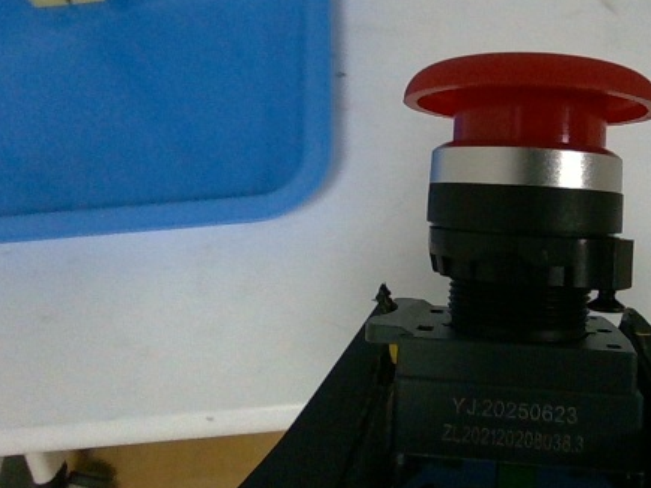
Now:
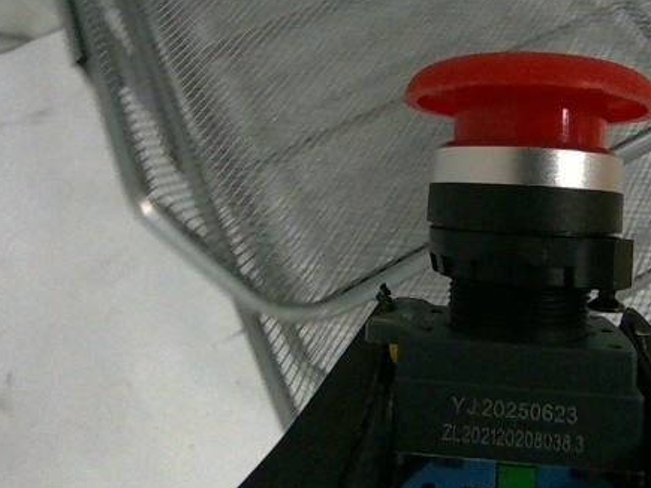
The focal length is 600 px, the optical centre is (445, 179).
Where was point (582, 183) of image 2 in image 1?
moved
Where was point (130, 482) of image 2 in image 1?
hidden
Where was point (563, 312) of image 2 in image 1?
on the gripper
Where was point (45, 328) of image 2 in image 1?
out of view
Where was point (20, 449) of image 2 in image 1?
[489, 42]
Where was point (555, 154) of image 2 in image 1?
moved
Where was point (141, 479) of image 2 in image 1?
hidden
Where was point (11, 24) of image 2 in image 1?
out of view
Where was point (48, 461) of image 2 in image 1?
hidden
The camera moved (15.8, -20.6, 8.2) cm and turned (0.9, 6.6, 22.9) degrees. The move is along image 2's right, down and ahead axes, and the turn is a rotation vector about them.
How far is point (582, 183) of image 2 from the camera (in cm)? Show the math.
Same point in image 1: it moved, so can't triangulate
Depth by eye ≈ 7.9 cm
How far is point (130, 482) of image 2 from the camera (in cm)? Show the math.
Same point in image 1: hidden, so can't triangulate
Depth by eye ≈ 27.8 cm
